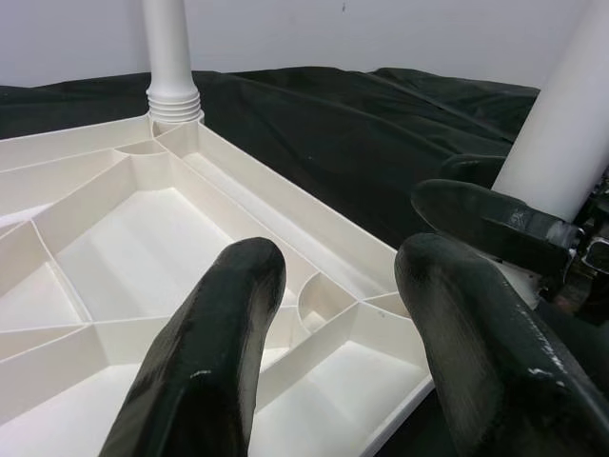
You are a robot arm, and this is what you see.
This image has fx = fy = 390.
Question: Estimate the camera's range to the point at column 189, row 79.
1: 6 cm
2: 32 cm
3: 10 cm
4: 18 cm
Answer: 2

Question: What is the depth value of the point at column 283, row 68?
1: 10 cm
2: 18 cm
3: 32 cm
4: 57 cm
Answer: 4

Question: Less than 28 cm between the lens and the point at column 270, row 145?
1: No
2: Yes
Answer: 1

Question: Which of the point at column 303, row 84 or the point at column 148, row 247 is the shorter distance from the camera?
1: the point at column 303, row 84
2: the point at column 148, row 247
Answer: 2

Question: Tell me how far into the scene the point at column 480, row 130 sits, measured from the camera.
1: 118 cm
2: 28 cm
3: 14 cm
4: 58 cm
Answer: 4

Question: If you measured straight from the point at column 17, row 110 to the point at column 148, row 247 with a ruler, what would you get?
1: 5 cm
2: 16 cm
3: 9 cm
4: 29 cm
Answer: 4

